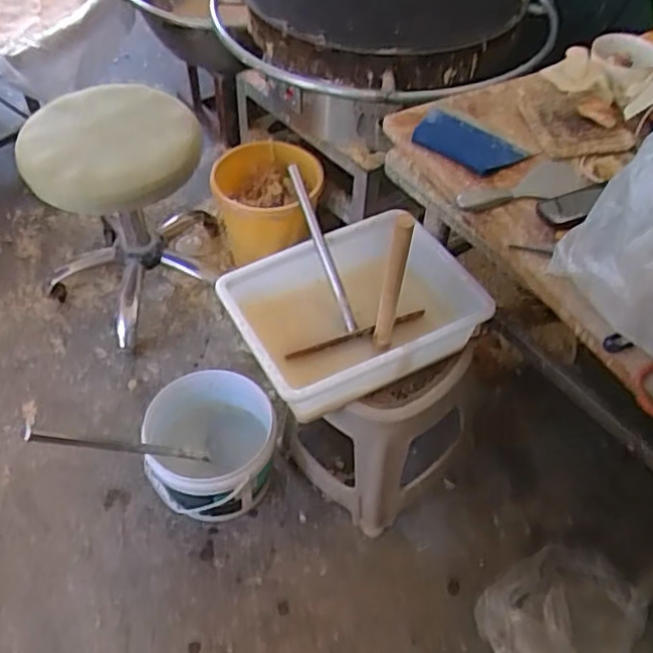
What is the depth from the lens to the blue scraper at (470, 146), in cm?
102.9
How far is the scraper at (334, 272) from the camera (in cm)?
108.1
